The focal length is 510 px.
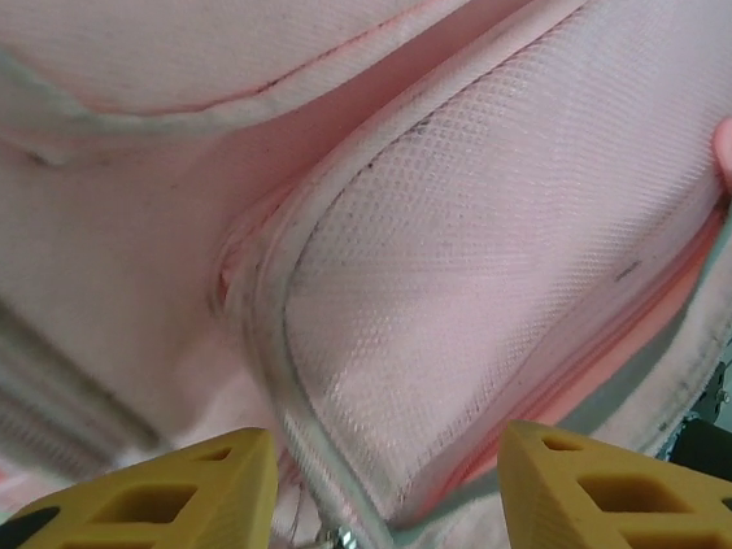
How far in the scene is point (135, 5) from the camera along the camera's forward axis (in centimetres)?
6.5

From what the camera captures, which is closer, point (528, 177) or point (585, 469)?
point (585, 469)

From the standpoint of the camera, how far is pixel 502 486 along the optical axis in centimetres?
9.1

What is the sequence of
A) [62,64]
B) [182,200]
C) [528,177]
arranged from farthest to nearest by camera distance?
[528,177] → [182,200] → [62,64]

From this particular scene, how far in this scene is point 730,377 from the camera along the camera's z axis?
1.650ft

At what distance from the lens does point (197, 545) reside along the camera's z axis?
0.197ft

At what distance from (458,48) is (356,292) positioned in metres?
0.056

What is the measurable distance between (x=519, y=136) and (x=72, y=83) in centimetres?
8.8

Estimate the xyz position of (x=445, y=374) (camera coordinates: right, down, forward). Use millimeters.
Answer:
(20, 25, 126)

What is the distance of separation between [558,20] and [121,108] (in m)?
0.092

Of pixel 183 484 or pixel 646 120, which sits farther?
pixel 646 120

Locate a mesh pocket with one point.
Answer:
(487, 251)

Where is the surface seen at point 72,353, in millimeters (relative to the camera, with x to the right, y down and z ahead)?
(-50, 13, 86)

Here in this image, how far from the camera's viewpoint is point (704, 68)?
0.503 feet

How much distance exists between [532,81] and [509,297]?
54 mm

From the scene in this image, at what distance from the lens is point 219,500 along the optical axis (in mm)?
68

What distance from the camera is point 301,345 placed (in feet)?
0.320

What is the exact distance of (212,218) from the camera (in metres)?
0.094
